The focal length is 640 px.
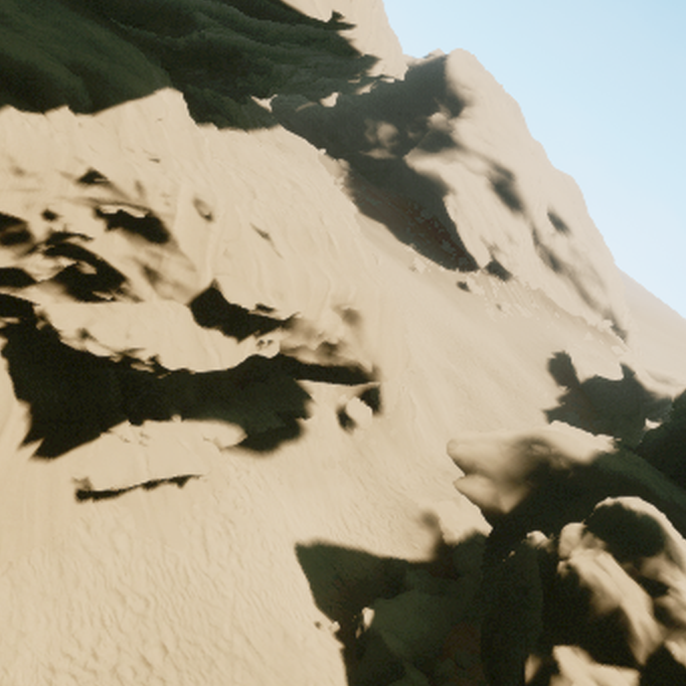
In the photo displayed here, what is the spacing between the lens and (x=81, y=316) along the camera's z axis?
16.2m

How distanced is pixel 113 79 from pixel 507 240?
52.6m

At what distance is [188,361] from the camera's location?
674 inches

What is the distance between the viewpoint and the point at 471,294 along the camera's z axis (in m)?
59.3

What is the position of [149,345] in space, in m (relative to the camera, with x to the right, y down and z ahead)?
(-4.52, -0.11, 16.30)

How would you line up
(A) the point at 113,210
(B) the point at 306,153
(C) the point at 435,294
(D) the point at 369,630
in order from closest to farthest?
(A) the point at 113,210 < (D) the point at 369,630 < (B) the point at 306,153 < (C) the point at 435,294

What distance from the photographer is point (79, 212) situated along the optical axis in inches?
622

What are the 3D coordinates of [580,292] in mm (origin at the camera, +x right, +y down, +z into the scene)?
(27937, -6049, 72764)

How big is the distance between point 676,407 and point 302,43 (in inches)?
862

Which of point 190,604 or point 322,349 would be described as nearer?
point 190,604

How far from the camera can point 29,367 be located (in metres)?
15.9

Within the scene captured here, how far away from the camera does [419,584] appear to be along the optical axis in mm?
23185

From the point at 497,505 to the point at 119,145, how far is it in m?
15.9

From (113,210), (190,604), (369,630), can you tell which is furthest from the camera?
(369,630)

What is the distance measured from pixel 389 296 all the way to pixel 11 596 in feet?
48.2

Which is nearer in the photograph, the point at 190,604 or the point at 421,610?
the point at 190,604

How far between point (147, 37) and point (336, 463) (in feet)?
66.6

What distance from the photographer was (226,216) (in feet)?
62.0

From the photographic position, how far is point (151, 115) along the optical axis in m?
18.2

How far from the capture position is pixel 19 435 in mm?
15568

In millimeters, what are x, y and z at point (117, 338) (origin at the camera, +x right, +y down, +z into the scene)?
(-5149, -254, 15939)

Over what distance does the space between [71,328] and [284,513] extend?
10.4 metres

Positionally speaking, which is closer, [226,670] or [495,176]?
[226,670]
